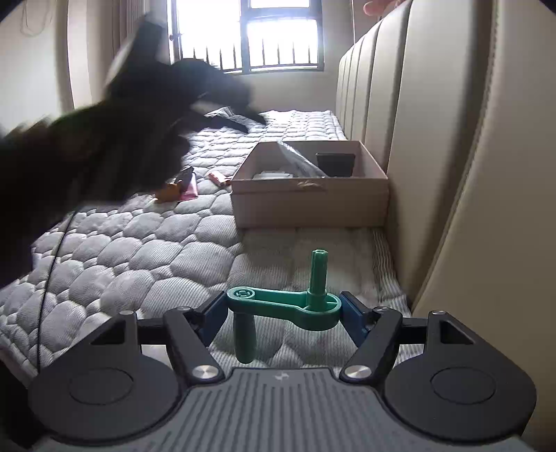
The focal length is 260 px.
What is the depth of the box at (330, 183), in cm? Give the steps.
Physical size ~ 19.6 cm
Endpoints: (231, 184), (387, 183)
Apparent size = sqrt((387 - 231)**2 + (184 - 183)**2) = 156 px
Depth = focal length * physical size / apparent size = 260 * 19.6 / 156 = 32.7 cm
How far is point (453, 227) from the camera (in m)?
0.153
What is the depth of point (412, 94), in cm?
22.0
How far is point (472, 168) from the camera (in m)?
0.128
